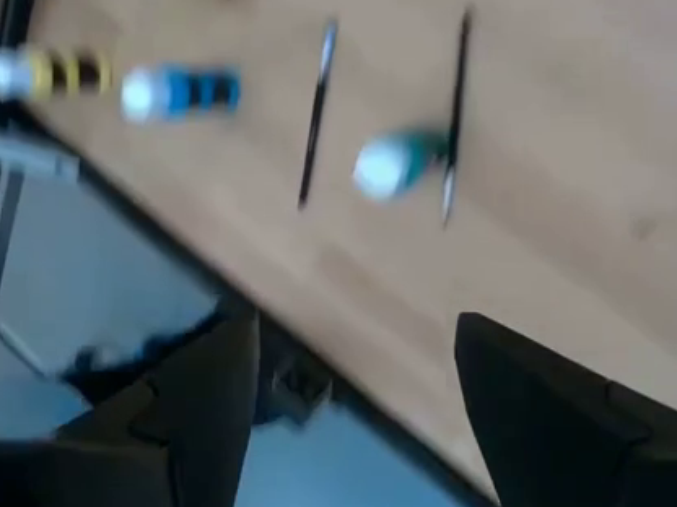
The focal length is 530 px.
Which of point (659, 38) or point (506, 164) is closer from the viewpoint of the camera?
point (659, 38)

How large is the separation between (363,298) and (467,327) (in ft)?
1.099

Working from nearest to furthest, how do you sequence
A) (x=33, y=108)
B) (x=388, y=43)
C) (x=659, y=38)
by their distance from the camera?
(x=659, y=38)
(x=388, y=43)
(x=33, y=108)

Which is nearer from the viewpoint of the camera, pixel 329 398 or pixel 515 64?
pixel 515 64

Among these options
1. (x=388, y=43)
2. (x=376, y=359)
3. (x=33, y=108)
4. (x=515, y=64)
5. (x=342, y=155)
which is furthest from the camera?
(x=33, y=108)

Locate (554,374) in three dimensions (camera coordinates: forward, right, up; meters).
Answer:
(0.078, 0.031, -0.017)

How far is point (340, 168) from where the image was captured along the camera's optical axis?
408mm

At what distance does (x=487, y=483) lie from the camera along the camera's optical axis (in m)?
0.442

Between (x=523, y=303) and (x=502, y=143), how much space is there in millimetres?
114

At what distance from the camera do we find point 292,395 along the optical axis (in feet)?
1.415

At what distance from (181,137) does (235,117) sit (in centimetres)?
6.2

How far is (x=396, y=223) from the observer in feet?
1.322

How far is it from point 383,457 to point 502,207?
25.7 cm

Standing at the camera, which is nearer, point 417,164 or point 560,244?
point 417,164

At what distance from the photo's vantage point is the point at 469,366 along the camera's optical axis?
0.327 feet

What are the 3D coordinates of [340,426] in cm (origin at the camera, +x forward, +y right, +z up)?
(50.1, 0.2, -16.3)

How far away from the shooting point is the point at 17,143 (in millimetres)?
503

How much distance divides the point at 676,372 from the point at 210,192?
14.86 inches

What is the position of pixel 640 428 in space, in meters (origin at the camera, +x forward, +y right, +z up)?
(0.063, 0.035, -0.020)

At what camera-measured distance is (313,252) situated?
44.2 centimetres

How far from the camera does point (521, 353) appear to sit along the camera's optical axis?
8.5cm

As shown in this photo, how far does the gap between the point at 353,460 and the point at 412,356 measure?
0.489 ft

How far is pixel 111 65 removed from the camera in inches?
18.50
